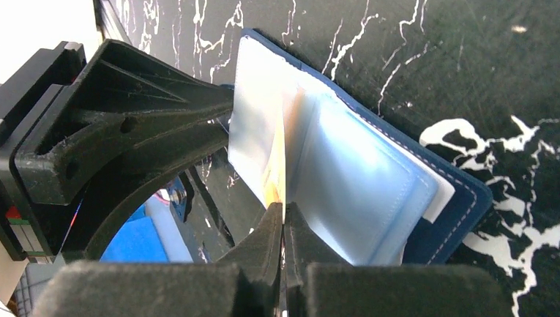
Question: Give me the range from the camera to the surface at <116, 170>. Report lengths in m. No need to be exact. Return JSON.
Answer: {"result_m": 0.18}

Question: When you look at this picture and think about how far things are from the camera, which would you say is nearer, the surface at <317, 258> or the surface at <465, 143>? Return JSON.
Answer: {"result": "surface at <317, 258>"}

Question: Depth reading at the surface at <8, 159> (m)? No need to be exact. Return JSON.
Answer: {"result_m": 0.11}

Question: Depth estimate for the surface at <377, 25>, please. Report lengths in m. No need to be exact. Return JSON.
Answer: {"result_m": 0.12}

